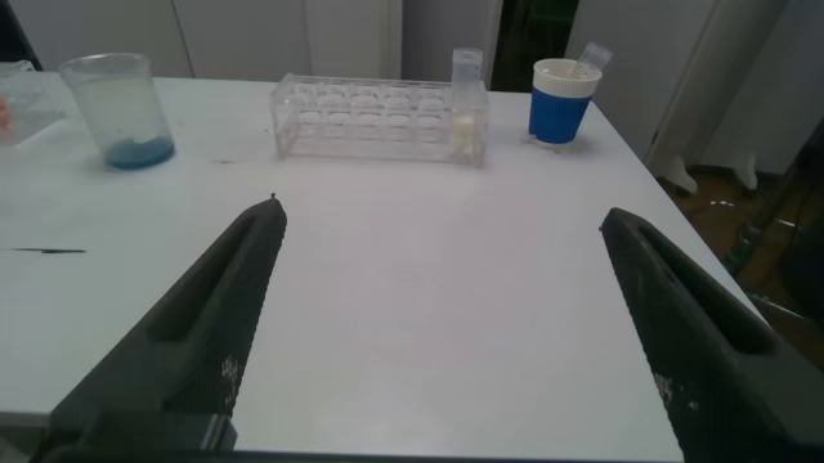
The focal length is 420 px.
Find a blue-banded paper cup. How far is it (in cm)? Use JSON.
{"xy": [561, 94], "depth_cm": 47.4}
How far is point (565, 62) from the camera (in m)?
0.510
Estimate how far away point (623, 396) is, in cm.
26.6
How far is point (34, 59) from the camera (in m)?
1.213
